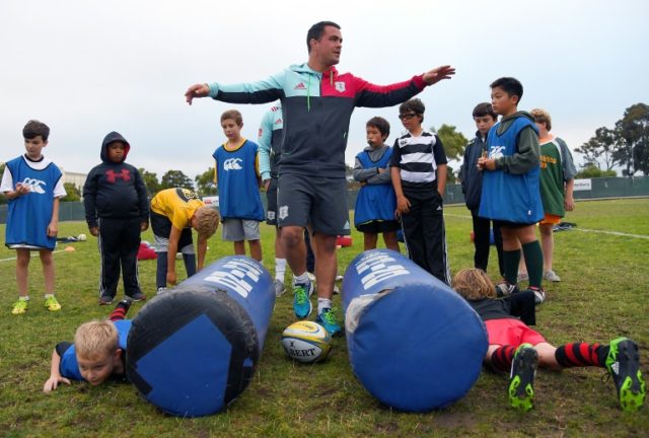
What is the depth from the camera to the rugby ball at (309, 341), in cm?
343.8
